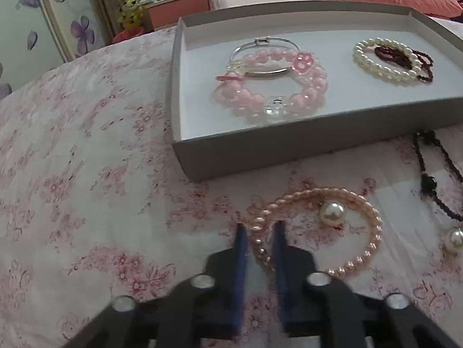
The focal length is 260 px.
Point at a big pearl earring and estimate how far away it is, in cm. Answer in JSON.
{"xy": [332, 212], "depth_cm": 13.0}
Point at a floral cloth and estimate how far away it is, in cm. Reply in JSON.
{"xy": [70, 206], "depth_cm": 14.3}
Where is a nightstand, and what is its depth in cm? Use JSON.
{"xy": [166, 12], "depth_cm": 150.7}
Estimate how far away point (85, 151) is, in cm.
17.4
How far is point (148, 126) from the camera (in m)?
0.185
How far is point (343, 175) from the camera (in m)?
0.148
